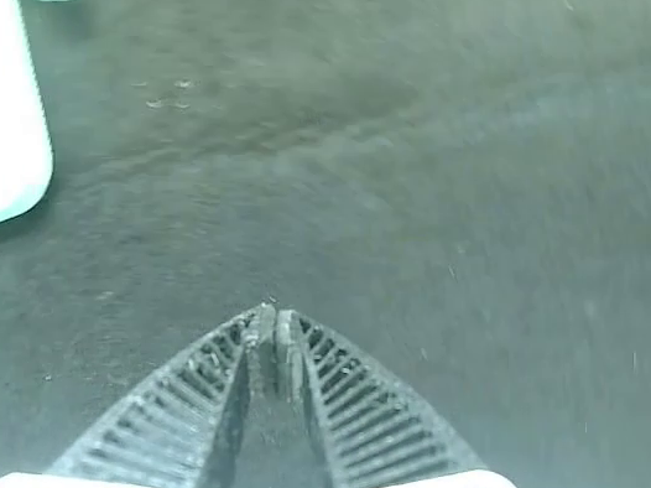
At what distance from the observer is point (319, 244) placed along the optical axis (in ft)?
0.85

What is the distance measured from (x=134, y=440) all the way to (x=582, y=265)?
222mm

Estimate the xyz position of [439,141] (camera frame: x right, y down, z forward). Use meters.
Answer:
(0.053, -0.047, 0.264)

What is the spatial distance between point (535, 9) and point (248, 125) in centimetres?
14.3

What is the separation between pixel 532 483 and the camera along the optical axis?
0.24 metres

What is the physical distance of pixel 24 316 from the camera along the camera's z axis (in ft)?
0.80

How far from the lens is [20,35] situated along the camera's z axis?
25.3 centimetres

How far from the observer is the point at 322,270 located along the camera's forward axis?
0.26 m

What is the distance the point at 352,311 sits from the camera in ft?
0.83

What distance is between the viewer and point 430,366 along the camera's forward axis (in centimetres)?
24.8

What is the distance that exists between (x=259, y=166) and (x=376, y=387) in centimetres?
17.1

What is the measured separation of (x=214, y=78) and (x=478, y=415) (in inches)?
7.54

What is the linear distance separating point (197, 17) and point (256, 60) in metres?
0.04

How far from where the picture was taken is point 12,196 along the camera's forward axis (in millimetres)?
241

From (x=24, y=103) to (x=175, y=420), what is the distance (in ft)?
0.68

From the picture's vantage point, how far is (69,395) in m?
0.24

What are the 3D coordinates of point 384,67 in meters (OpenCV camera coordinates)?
(0.028, -0.083, 0.265)

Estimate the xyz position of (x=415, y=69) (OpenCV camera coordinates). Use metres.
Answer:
(0.042, -0.081, 0.265)
